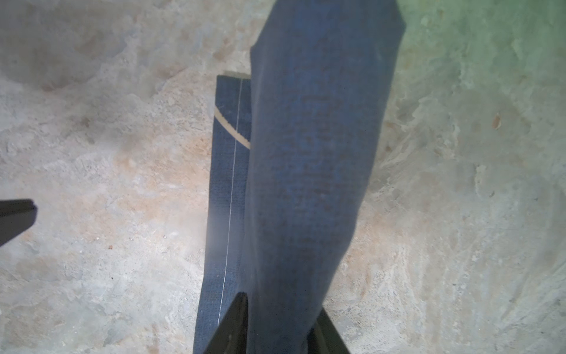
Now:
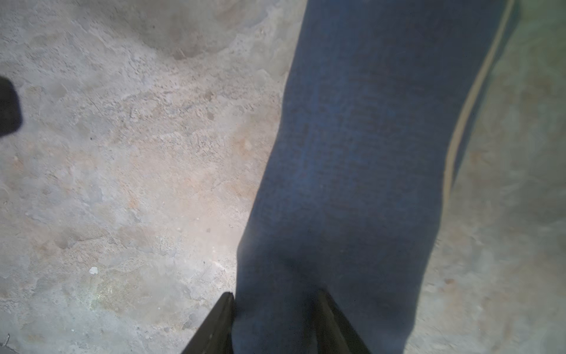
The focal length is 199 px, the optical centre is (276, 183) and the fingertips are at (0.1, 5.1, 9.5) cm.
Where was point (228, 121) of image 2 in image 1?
[109, 143]
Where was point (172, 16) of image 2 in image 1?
[33, 50]
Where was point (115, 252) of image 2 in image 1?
[17, 287]
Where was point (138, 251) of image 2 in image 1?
[42, 281]
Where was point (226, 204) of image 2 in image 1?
[123, 219]
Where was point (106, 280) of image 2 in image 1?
[13, 318]
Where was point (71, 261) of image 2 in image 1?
out of view
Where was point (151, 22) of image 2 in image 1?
[12, 57]
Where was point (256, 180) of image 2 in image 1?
[145, 193]
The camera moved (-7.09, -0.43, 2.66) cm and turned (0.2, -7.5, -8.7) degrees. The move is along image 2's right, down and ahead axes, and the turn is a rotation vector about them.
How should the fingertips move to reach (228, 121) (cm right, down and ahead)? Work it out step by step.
Match in image 1: (109, 143)
Lens distortion: small
Corrected for the turn = (109, 143) rotated by (-0.2, 7.5, 8.7) degrees = (156, 127)
Parallax in x = 156 − 228 = -72 px
Pixels from centre = 156 − 276 = -120 px
Depth = (focal length × move right − pixels from centre × move ahead) / parallax = (199 × (-7.09) − (-120) × 2.66) / (-72) = (-1410.91 − (-319.2)) / (-72) = -1091.71 / (-72) = 15.2 cm
Right of the camera ≈ -3.6 cm
Down from the camera ≈ -4.4 cm
From the fingertips = (right, down, depth) − fingertips = (-3.6, -4.4, 15.2) − (0.1, 5.1, 9.5) = (-3.7, -9.5, 5.7) cm
Would the fingertips close on that exact spot? no
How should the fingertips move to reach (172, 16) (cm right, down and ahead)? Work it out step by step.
Match in image 1: (33, 50)
Lens distortion: small
Corrected for the turn = (33, 50) rotated by (-0.2, 7.5, 8.7) degrees = (108, 39)
Parallax in x = 108 − 172 = -64 px
Pixels from centre = 108 − 276 = -168 px
Depth = (focal length × move right − pixels from centre × move ahead) / parallax = (199 × (-7.09) − (-168) × 2.66) / (-64) = (-1410.91 − (-446.88)) / (-64) = -964.03 / (-64) = 15.1 cm
Right of the camera ≈ -7.9 cm
Down from the camera ≈ -11.9 cm
From the fingertips = (right, down, depth) − fingertips = (-7.9, -11.9, 15.1) − (0.1, 5.1, 9.5) = (-8.0, -17.0, 5.6) cm
Would the fingertips close on that exact spot? no
